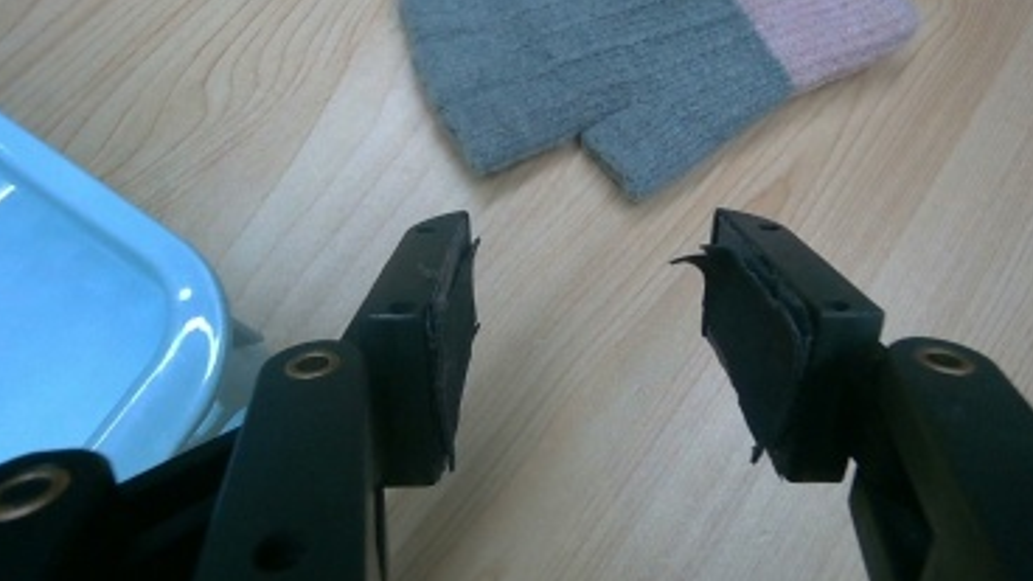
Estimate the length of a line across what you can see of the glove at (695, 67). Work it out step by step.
Physical span ≈ 14.7 cm
Edges: (416, 67), (863, 67)
Span in pixels = 863 − 416 = 447 px
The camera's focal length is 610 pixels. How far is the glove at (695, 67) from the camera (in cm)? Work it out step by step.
Distance = focal length × physical span ÷ span in pixels = 610 × 14.7 ÷ 447 = 20.1 cm
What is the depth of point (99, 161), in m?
0.178
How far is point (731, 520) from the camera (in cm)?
15.9
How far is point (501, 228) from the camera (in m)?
0.181
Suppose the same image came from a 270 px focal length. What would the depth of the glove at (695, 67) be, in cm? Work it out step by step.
Distance = focal length × physical span ÷ span in pixels = 270 × 14.7 ÷ 447 = 8.9 cm
